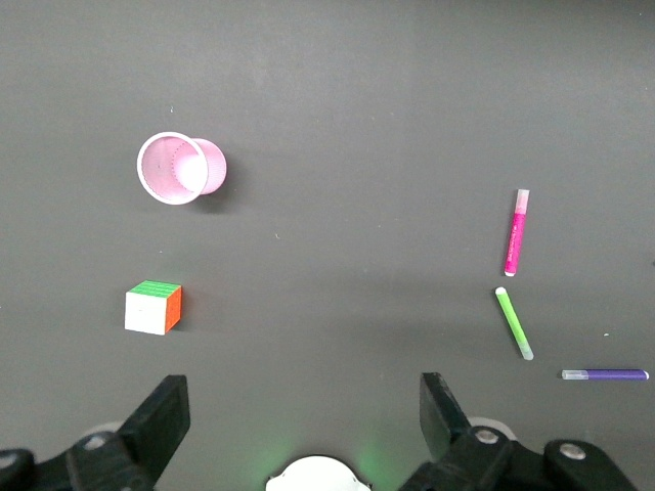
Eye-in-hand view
<question>which direction does the pink marker @ (522, 198) need to be dragged to reach the puzzle cube @ (154, 304), right or left?
A: right
B: left</question>
<answer>B</answer>
<question>Getting the pink cup @ (180, 168) to the pink marker @ (522, 198) means moving it which way on screen, right or left?
A: right
B: left</question>
<answer>A</answer>
<question>So the gripper opens to 10 centimetres. Is the puzzle cube @ (154, 304) too wide for it?
A: Yes
B: No</question>
<answer>B</answer>
<question>To put the puzzle cube @ (154, 304) at the pink marker @ (522, 198), which way in the frame must it move? Select up or down.
A: down
B: up</question>
<answer>B</answer>
<question>With respect to the image's vertical axis, is the puzzle cube @ (154, 304) displaced down or up from the pink cup @ (180, 168)?
A: up
B: down</question>
<answer>B</answer>
